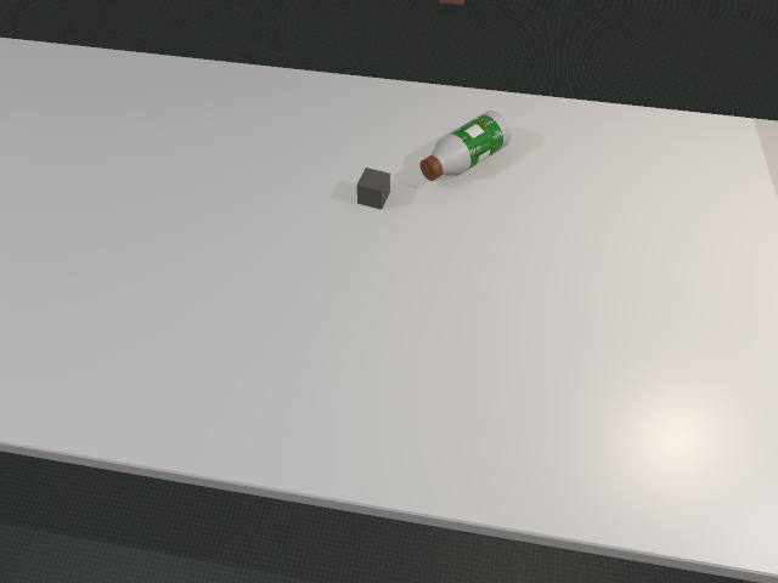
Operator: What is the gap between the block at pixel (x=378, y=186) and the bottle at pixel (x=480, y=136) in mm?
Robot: 46
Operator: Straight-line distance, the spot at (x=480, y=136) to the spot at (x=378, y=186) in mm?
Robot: 155
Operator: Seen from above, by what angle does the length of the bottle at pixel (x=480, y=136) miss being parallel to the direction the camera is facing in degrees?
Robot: 49
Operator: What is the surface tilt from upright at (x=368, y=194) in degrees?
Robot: 1
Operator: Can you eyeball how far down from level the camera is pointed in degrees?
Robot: 54
